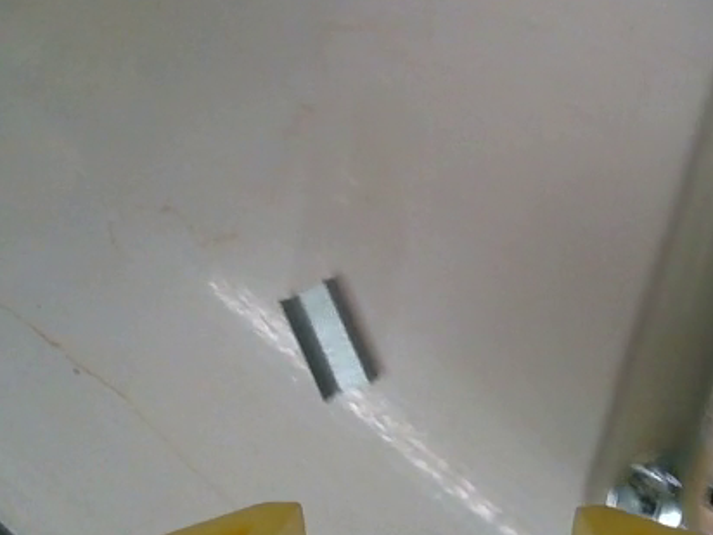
<question>Estimate the true distance between the spot at (274,83) and the spot at (18,255).
a: 3 inches
b: 2 inches</question>
<answer>a</answer>
<question>Estimate the true distance between the spot at (59,232) and the spot at (570,338). Round it.</question>
<answer>5 inches</answer>
<question>Estimate the true distance between the spot at (507,33) and the spot at (9,388).
a: 12 inches
b: 6 inches</question>
<answer>b</answer>
